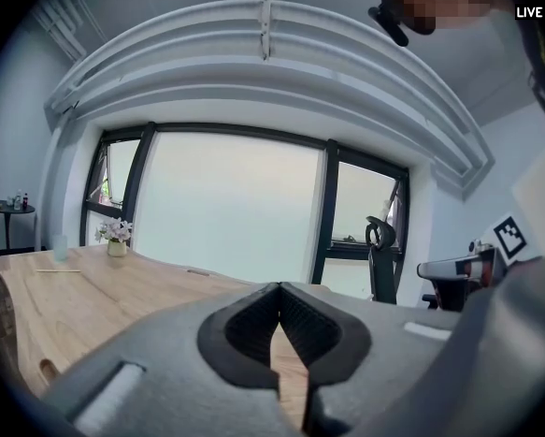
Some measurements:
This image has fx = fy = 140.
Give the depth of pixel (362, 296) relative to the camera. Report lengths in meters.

1.062 m.

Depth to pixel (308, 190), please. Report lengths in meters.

1.102 m.

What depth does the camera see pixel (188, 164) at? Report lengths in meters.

1.059 m.

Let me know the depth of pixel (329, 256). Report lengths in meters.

1.010 m.

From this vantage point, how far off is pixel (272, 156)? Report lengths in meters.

1.094 m.

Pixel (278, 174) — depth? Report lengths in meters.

1.092 m.

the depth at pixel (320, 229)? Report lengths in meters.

0.996 m.

